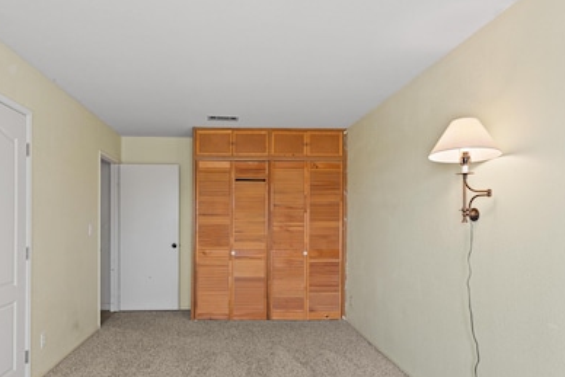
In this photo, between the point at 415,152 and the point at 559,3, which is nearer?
the point at 559,3

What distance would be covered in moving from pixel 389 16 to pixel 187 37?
1168 millimetres

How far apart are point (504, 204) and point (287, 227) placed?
3.01m

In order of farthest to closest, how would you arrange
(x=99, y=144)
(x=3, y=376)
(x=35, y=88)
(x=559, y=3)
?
(x=99, y=144) → (x=35, y=88) → (x=3, y=376) → (x=559, y=3)

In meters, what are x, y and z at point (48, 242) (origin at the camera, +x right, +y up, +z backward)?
(-1.89, -0.43, -3.15)

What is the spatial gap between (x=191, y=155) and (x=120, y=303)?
222cm

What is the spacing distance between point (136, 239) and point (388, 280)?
10.7ft

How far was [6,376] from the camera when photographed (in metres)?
2.49

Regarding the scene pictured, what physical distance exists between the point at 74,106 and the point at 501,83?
340 centimetres

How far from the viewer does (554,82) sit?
205 cm

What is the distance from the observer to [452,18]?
2482 millimetres

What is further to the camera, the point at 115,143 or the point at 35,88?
the point at 115,143

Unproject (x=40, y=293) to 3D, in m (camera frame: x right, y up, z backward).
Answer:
(-1.86, -0.80, -2.97)

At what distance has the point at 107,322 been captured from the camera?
4667 millimetres

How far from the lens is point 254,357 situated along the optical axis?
3643 millimetres

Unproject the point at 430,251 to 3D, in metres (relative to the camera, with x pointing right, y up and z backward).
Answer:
(1.04, -0.46, -3.10)

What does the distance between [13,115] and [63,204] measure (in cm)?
103

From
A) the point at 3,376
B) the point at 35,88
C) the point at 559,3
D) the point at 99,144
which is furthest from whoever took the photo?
the point at 99,144

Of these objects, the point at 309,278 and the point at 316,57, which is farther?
the point at 309,278

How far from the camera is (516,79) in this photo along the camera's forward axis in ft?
7.54

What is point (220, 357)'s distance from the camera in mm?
3611

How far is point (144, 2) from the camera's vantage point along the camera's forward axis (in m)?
2.13

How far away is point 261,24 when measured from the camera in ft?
7.96
